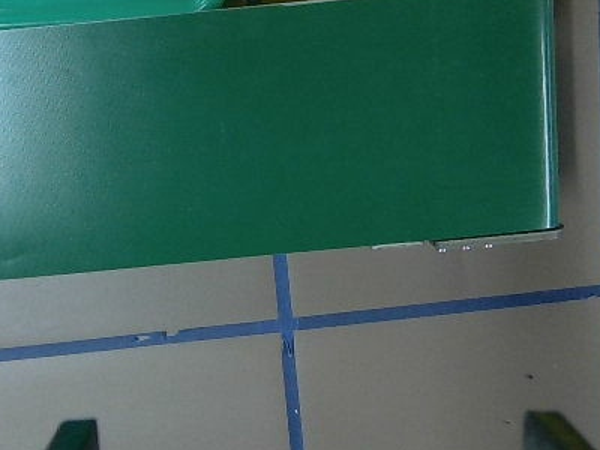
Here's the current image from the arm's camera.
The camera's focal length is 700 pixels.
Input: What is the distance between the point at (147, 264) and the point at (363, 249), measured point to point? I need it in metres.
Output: 0.163 m
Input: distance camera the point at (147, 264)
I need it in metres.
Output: 0.426 m
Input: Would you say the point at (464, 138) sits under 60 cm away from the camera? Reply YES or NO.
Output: YES
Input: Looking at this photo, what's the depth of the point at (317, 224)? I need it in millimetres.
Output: 428 mm
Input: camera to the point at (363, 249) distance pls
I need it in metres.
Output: 0.510 m
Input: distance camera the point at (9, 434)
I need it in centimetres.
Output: 52.6 cm
